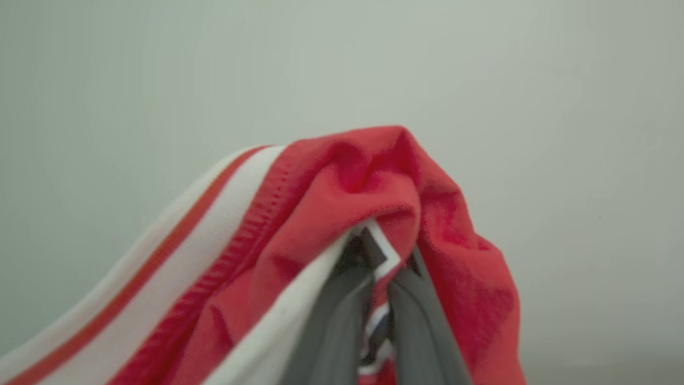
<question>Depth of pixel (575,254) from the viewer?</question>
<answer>66.6 cm</answer>
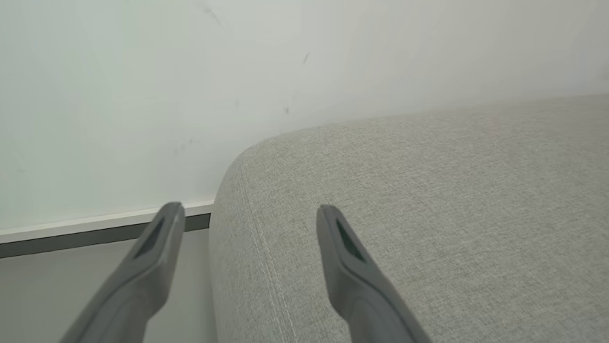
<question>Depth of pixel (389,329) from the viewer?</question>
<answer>6.8 cm</answer>
